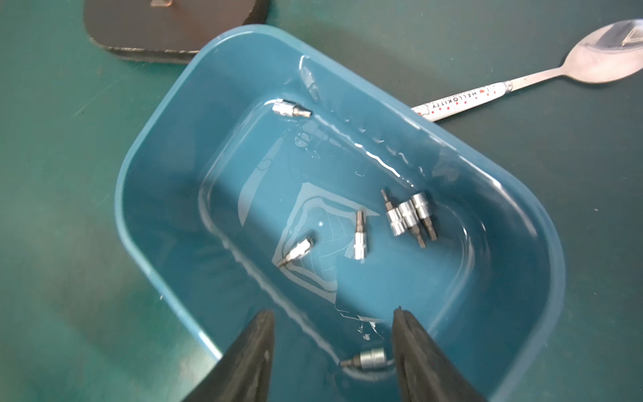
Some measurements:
The lateral and vertical move bringing the gripper in line with the spoon is 7.6 inches right and 3.8 inches up.
In the left-right direction, the shallow blue plastic storage box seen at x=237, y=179 is displaced from the claw by 3.2 inches left.
Along where the gripper points, the separation between its tips and the spoon is 5.1 inches.
Along the gripper's pointing direction, the shallow blue plastic storage box lies ahead of the fingertips by 5.1 inches.
The up/down offset of the shallow blue plastic storage box from the tool axis, in the gripper's frame, is 0.4 inches up.
